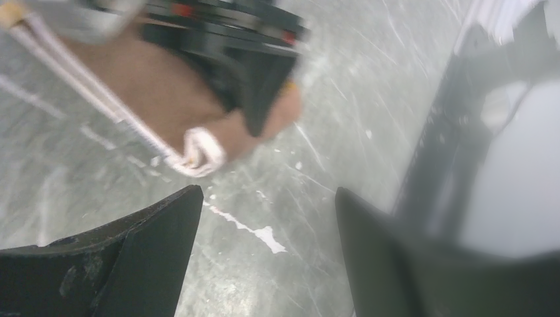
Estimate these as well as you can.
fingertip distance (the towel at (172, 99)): 152 mm.
